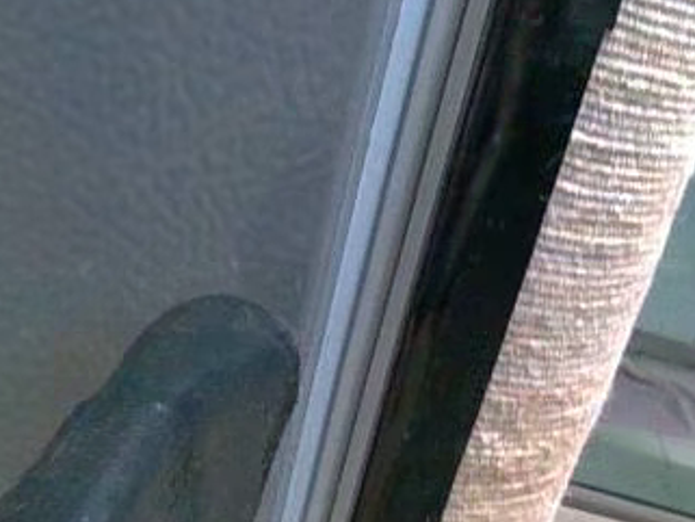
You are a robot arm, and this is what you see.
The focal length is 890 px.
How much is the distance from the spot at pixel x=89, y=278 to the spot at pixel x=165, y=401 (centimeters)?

3.7

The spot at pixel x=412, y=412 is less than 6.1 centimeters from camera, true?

no

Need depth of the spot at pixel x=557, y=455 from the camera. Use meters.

0.119

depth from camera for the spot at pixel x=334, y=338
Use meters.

0.106

